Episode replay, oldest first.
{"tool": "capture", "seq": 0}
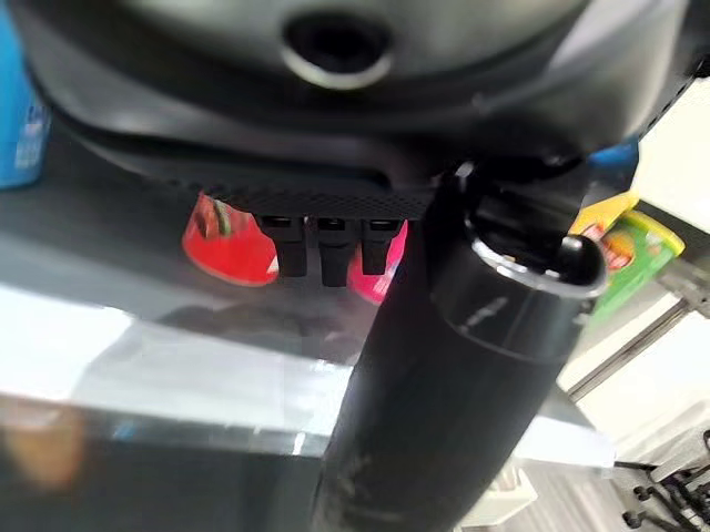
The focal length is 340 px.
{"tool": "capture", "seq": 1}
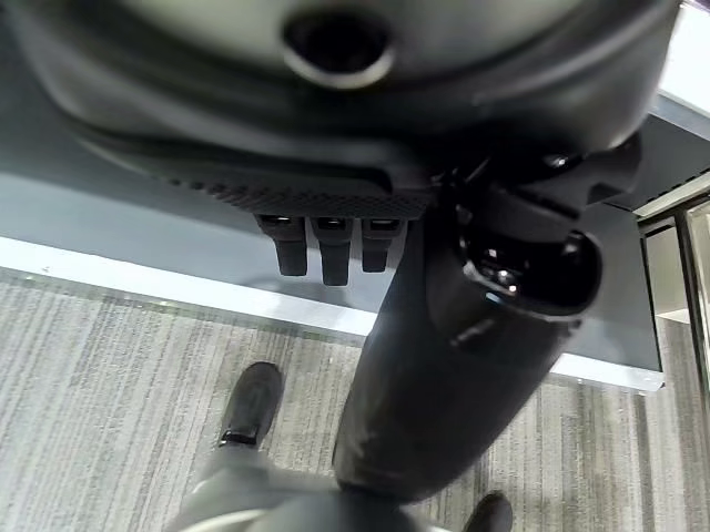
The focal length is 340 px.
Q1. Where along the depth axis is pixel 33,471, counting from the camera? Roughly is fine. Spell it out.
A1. forty-six centimetres

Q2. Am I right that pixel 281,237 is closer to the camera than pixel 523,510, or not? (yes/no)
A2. yes

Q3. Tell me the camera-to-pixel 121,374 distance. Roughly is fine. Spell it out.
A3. fifty-one centimetres

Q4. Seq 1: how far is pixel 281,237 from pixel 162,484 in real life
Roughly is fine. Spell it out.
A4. fifty-five centimetres

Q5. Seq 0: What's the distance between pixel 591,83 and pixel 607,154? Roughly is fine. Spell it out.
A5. two centimetres

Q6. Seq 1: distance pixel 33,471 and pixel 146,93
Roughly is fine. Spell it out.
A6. sixty-six centimetres

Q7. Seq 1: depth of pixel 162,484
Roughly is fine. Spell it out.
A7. forty-nine centimetres

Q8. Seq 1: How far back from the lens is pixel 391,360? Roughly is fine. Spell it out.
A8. eight centimetres

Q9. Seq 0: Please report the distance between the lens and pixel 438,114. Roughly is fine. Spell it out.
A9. five centimetres

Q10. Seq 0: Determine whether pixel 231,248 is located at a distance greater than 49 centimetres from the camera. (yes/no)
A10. no

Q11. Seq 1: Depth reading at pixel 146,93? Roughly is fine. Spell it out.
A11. five centimetres

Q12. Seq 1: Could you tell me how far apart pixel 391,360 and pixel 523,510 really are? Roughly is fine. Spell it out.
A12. seventy-one centimetres

